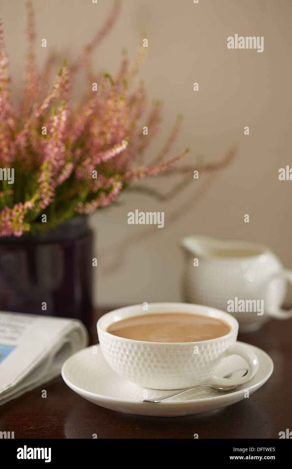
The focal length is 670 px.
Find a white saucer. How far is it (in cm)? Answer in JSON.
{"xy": [129, 394], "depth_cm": 50.2}
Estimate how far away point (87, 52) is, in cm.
73.6
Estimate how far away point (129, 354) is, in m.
0.482
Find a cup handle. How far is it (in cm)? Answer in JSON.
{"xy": [250, 366], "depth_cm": 49.9}
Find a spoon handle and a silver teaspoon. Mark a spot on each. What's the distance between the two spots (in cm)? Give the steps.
Spoon handle: pixel (175, 394), depth ≈ 48.1 cm
Silver teaspoon: pixel (195, 388), depth ≈ 49.3 cm
Offset across the image ≈ 1.5 cm
Depth offset = 49.3 − 48.1 = 1.2 cm
Straight-line distance = √(offset across the image² + depth offset²) = √(1.5² + 1.2²) = 1.9 cm
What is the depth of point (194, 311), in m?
0.550
